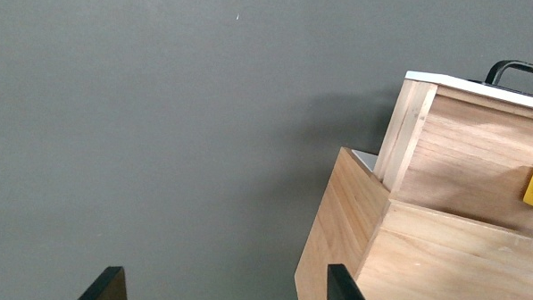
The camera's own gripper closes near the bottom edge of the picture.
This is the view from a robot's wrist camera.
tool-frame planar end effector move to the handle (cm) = right 26.9 / up 13.1
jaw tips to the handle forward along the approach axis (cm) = 21.2
